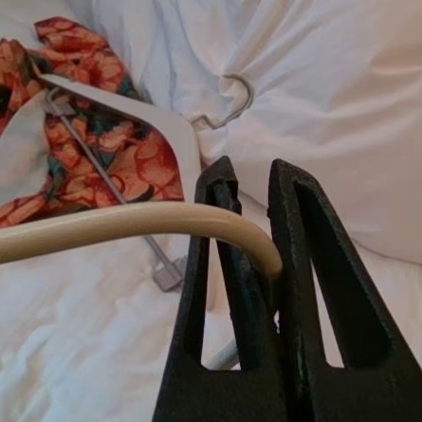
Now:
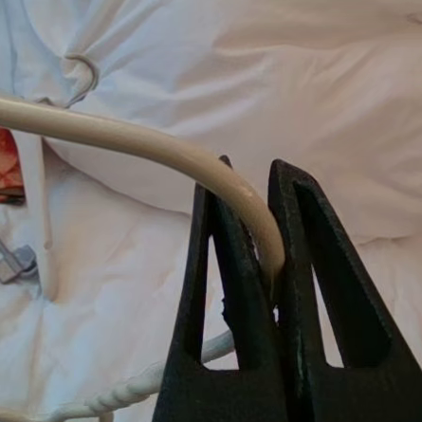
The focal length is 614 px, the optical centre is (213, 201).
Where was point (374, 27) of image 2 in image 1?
out of view
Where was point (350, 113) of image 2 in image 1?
out of view
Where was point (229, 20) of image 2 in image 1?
[386, 39]
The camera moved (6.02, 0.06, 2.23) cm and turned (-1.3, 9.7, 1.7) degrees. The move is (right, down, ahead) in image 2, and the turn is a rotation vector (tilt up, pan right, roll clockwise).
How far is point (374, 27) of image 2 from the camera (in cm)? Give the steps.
Match in image 1: out of view, so can't triangulate
Estimated depth ≈ 87.7 cm
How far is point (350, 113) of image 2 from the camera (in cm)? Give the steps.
Match in image 1: out of view, so can't triangulate
Estimated depth ≈ 84.2 cm
